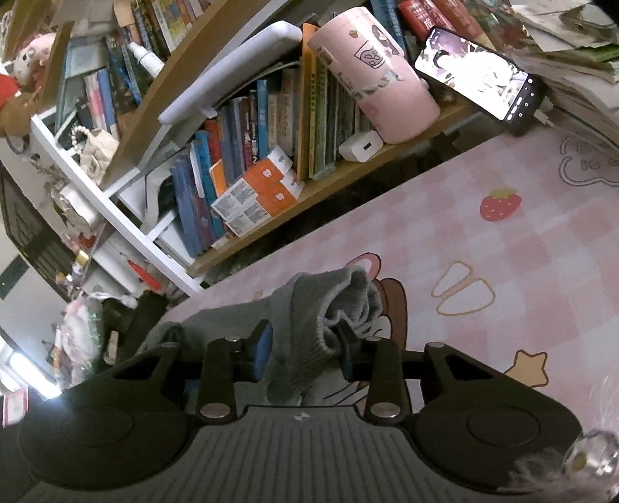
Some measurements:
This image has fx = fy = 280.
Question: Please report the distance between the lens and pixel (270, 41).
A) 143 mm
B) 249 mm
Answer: B

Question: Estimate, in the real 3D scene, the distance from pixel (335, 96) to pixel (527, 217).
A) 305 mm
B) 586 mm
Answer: A

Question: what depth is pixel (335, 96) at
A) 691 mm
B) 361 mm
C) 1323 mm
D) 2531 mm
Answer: B

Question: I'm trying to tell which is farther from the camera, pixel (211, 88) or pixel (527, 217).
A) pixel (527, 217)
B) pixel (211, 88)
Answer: B

